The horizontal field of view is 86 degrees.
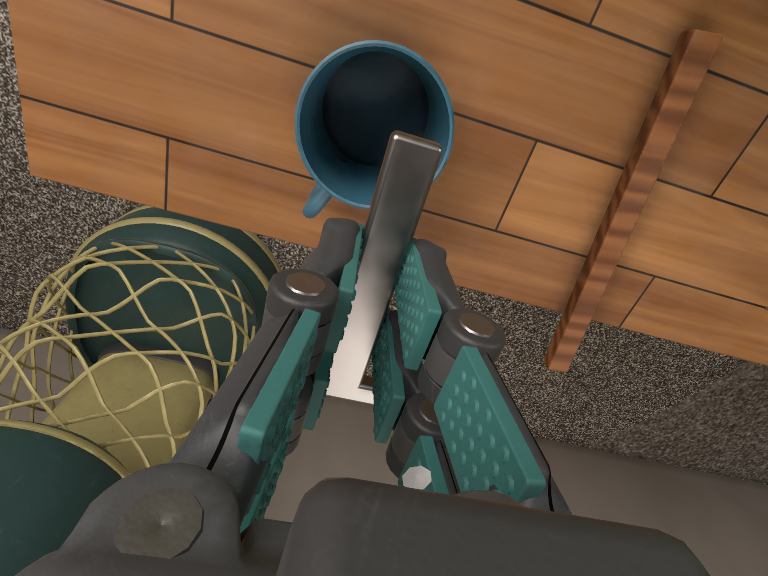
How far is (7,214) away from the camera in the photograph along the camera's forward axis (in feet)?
3.730

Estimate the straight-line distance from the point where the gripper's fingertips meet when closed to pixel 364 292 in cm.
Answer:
1.1

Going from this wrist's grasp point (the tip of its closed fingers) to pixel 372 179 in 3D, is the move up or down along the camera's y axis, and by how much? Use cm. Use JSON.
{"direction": "up", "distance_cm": 9.8}

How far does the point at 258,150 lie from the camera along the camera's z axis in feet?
1.205

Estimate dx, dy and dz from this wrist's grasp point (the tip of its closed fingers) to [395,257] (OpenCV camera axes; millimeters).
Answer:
(9, -20, 0)

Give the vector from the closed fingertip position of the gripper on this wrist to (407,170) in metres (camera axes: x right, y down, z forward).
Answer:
(0.013, -0.045, -0.014)

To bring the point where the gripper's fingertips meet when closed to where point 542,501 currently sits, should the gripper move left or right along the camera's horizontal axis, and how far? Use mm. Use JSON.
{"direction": "right", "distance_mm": 31}

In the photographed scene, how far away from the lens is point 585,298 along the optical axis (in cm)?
42.8

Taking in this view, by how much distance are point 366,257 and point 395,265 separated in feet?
0.033

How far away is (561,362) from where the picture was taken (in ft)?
1.545

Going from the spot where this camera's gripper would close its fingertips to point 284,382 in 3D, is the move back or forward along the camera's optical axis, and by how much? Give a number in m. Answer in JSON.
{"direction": "back", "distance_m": 0.069}

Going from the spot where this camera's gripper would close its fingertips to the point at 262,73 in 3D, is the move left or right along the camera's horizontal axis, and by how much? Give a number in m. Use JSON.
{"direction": "left", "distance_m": 0.094}

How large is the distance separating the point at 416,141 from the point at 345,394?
100mm

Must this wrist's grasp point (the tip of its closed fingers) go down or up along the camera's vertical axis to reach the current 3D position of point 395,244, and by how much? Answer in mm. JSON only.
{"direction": "up", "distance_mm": 24}

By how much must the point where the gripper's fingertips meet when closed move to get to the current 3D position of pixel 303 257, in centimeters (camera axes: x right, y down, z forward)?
(-23.3, -10.0, 107.8)

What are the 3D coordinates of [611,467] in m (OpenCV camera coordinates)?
(0.884, 0.697, 1.592)

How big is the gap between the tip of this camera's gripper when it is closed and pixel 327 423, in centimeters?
133.0

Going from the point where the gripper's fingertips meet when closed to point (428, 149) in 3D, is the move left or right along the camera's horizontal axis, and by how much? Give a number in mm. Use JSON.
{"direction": "right", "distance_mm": 18}

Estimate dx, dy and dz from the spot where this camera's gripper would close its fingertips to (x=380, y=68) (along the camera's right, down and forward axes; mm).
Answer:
(3, -187, 196)
